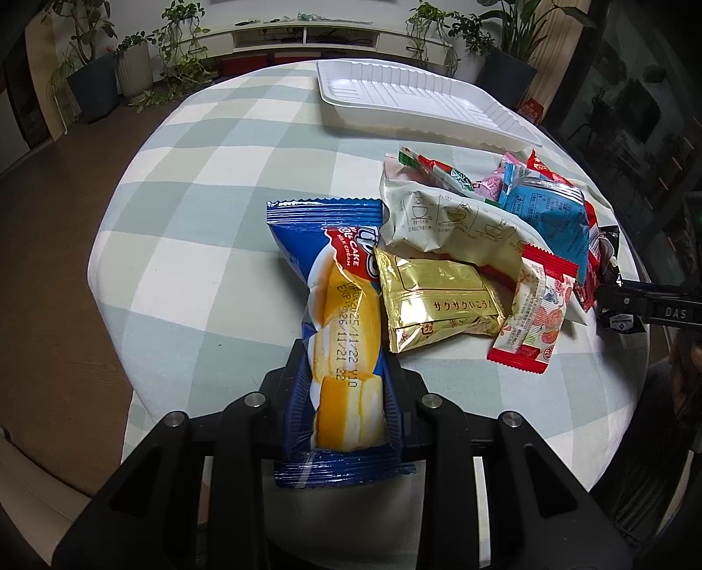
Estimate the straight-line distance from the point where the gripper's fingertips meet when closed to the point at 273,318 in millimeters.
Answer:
40

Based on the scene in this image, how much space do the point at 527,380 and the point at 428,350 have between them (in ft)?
0.24

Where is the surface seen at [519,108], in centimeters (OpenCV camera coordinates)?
(148.3, -147.0, 158.4)

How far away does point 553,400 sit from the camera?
0.406ft

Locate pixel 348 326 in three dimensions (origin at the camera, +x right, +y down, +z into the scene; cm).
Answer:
(0.2, 1.6, 9.9)

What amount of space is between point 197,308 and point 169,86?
206.9 cm

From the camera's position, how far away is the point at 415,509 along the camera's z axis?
3.69 inches

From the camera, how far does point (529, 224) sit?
15.4 cm

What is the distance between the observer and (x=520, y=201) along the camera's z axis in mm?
155

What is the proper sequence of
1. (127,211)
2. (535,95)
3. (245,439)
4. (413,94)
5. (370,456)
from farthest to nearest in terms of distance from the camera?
(535,95)
(413,94)
(127,211)
(370,456)
(245,439)

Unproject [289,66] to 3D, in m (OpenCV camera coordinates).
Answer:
(-0.093, -0.367, 0.350)

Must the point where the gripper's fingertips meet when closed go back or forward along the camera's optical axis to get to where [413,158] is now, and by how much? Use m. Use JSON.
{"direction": "forward", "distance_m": 0.046}

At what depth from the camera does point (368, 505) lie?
9.4 centimetres

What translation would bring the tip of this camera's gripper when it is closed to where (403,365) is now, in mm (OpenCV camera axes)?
(30, 8, 0)

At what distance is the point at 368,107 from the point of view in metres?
0.21

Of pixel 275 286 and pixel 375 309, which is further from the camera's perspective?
pixel 275 286

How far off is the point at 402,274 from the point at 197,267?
0.383ft

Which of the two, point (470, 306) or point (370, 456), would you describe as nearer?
point (370, 456)

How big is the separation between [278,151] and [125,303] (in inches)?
6.60

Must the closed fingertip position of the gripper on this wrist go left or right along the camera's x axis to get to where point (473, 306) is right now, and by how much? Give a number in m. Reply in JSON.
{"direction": "right", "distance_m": 0.068}

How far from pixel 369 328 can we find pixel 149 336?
12.1 centimetres

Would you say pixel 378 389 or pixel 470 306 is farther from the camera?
pixel 470 306

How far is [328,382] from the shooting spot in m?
0.09

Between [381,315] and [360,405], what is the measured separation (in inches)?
1.54

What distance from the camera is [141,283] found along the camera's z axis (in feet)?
0.45

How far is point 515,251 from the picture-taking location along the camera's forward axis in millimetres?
138

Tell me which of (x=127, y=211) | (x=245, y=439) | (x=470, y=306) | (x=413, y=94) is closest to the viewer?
(x=245, y=439)
